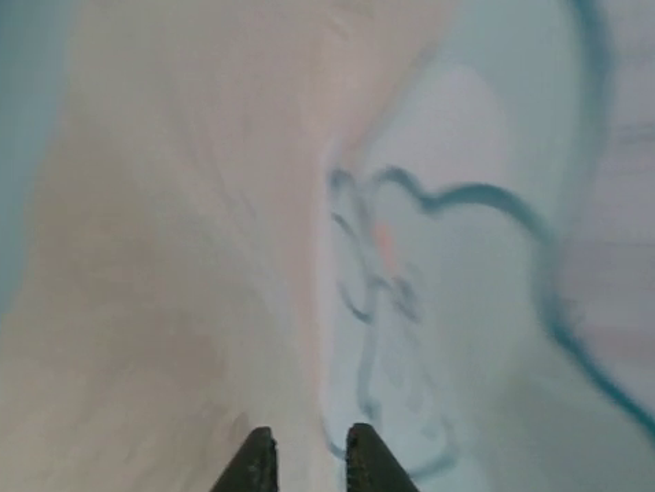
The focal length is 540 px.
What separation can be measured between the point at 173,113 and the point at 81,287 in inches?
3.39

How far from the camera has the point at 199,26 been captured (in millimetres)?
245

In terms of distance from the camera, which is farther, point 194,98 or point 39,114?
point 194,98

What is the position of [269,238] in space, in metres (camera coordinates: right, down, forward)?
(-0.031, -0.004, 0.281)

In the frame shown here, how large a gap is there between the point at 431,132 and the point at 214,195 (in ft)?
0.605

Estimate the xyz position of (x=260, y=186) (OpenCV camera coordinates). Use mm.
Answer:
(-35, -30, 275)

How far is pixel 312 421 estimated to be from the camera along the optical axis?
0.311 m

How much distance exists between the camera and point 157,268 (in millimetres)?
236

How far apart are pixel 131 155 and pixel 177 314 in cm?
7.4

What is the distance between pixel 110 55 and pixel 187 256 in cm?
9.1

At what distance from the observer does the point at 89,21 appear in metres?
0.209

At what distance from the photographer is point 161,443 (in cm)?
24.2

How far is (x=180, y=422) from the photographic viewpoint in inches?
9.78

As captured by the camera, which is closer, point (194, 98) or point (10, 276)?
point (10, 276)

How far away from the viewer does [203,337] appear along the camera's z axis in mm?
255

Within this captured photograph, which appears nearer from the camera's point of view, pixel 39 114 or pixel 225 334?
pixel 39 114

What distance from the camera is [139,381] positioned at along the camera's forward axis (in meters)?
0.232

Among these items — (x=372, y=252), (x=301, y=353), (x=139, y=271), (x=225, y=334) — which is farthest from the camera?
(x=372, y=252)

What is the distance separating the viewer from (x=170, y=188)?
0.783ft

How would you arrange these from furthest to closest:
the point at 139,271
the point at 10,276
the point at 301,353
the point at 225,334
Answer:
the point at 301,353 → the point at 225,334 → the point at 139,271 → the point at 10,276

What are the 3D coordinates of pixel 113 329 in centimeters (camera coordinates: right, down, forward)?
(-9.1, 3.5, 22.3)

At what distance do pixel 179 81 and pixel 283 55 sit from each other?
65 mm

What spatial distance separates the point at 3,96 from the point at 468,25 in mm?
325
